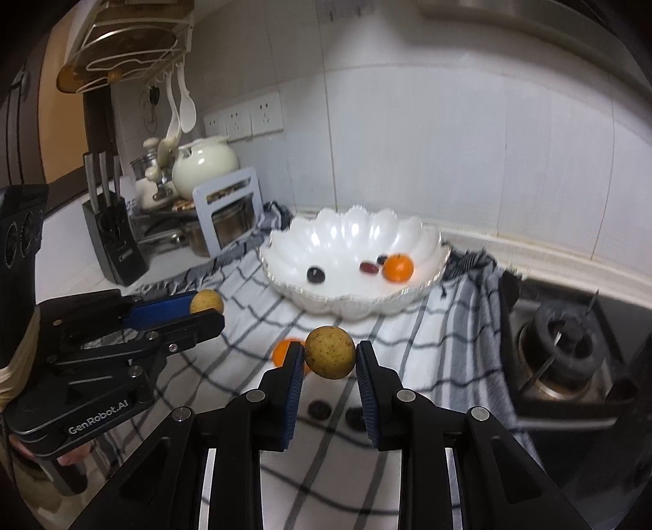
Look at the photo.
> Suppose another picture is butted against this photo's right edge. Is the knife block at x=118, y=255 nearer that shared border than the opposite edge? Return JSON.
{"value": "no"}
> To reach the knife block at x=118, y=255 starting at the orange at x=399, y=267, which would be the wrong way to move in the image, left or right? Return JSON.
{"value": "right"}
